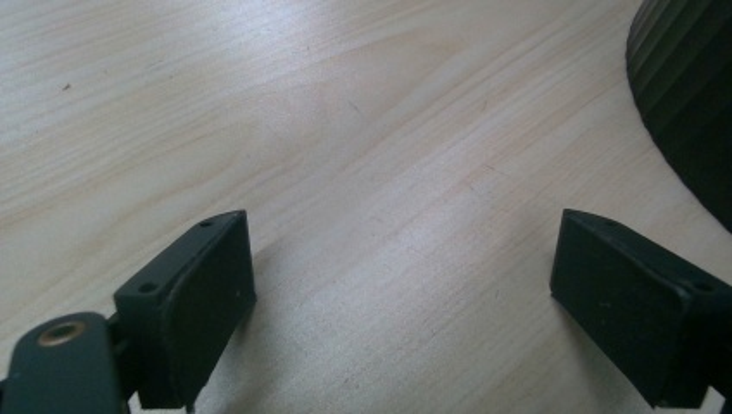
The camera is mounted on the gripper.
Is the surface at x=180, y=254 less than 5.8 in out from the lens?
yes

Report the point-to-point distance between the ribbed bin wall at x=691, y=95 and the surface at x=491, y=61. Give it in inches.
2.6 in

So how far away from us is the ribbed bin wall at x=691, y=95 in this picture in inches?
4.4 in

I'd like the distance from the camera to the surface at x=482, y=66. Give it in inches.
5.8 in

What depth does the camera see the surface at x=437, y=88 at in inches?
5.5 in

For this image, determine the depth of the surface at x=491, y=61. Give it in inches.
5.8 in

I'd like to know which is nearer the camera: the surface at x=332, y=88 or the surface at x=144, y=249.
the surface at x=144, y=249

